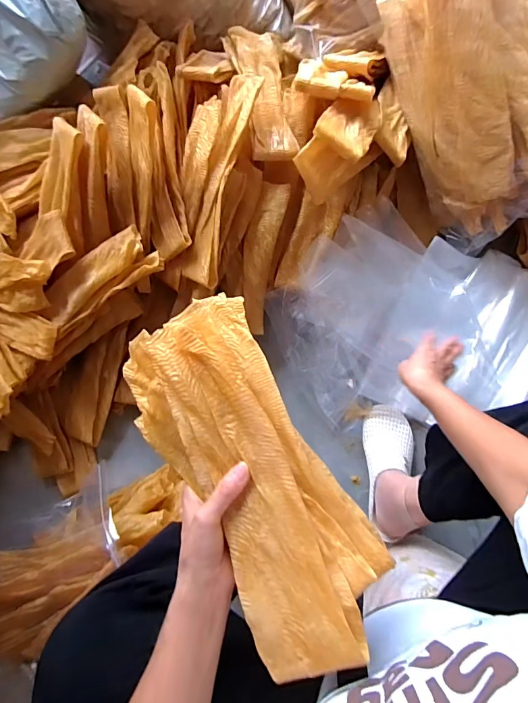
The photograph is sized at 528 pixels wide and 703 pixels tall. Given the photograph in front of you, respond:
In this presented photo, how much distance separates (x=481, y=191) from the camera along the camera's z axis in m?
0.610

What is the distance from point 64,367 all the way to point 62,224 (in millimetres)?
276

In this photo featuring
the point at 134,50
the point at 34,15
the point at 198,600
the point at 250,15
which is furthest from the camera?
the point at 250,15

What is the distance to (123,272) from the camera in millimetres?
638

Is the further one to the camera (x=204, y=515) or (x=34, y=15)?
(x=34, y=15)

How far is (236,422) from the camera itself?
0.355 m

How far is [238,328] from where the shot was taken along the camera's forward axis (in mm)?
386

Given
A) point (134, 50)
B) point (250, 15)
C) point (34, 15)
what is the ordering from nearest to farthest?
point (34, 15) → point (134, 50) → point (250, 15)

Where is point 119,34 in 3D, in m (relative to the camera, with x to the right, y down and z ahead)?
(-0.270, -0.594, 0.714)

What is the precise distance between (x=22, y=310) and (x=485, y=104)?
31.97 inches

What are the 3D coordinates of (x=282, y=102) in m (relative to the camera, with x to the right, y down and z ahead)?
(0.030, -0.407, 0.623)

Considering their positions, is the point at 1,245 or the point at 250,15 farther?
the point at 250,15

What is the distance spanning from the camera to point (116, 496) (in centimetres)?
75.0

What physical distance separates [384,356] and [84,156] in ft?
2.018

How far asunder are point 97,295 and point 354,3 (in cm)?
66.0

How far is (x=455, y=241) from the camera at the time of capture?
2.261ft

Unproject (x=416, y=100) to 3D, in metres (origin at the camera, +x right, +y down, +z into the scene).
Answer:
(0.249, -0.410, 0.623)

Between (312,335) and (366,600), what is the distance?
1.500 ft

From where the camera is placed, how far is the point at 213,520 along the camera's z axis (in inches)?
13.05

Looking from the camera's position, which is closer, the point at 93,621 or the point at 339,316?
the point at 93,621

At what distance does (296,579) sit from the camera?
0.331m

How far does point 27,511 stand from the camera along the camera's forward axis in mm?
811

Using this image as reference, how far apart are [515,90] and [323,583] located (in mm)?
687
